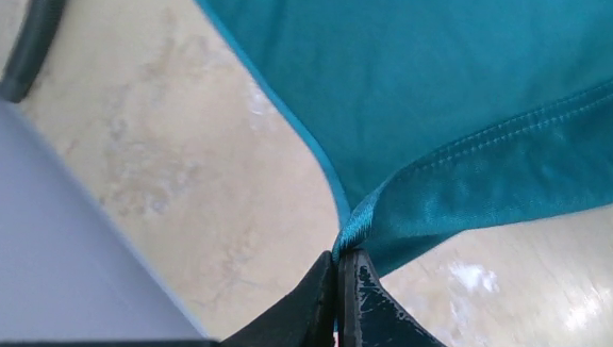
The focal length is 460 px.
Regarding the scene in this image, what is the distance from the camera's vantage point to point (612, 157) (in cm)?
22.7

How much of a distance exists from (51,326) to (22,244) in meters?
0.090

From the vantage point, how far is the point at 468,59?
0.946 ft

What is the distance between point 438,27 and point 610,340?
0.775 feet

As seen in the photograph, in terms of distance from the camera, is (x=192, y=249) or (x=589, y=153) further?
(x=192, y=249)

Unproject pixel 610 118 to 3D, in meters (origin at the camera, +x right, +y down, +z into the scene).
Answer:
(0.166, -0.030, 0.229)

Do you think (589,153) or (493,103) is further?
(493,103)

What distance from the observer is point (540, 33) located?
0.865 feet

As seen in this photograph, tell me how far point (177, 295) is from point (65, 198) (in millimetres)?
170

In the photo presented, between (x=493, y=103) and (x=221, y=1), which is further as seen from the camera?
(x=221, y=1)

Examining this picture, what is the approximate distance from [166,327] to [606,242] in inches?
15.58

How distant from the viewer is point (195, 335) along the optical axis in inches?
17.84

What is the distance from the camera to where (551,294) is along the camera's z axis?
0.287 m

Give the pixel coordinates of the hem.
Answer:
(359, 224)

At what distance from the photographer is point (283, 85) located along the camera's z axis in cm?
36.2

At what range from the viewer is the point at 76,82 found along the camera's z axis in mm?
474

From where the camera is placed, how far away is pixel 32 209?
0.499m

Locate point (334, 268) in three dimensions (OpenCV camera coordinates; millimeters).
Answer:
(8, 26, 127)
